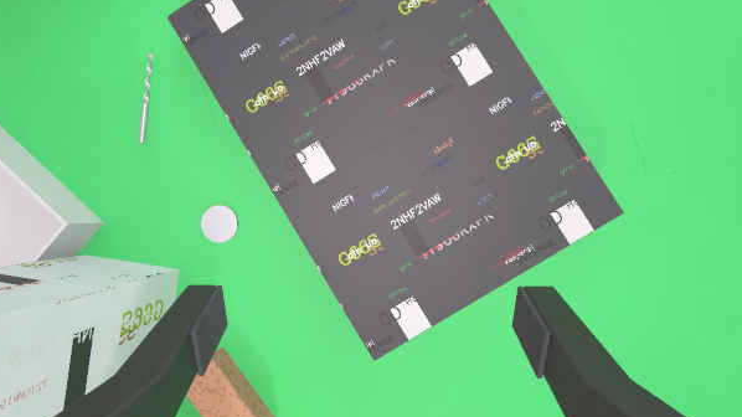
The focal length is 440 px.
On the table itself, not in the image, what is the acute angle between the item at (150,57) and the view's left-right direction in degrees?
84 degrees.

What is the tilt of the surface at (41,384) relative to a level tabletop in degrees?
90 degrees.

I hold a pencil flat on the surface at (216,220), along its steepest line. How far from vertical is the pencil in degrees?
90 degrees.

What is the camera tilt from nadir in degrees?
3 degrees.

